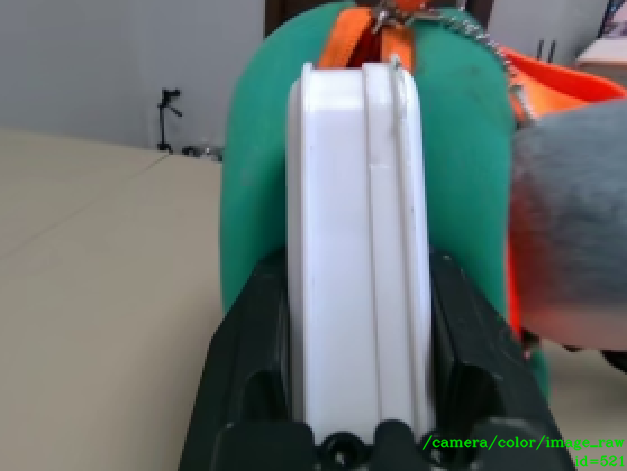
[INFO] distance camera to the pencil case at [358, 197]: 9.3 centimetres
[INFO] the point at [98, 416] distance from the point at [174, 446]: 5.4 centimetres
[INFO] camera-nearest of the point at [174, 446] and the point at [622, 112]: the point at [622, 112]
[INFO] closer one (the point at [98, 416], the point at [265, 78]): the point at [265, 78]
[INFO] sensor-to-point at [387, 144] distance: 9.6 centimetres
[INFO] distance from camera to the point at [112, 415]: 28.2 centimetres
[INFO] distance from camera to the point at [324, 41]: 14.4 centimetres
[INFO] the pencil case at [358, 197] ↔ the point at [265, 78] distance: 6.5 centimetres
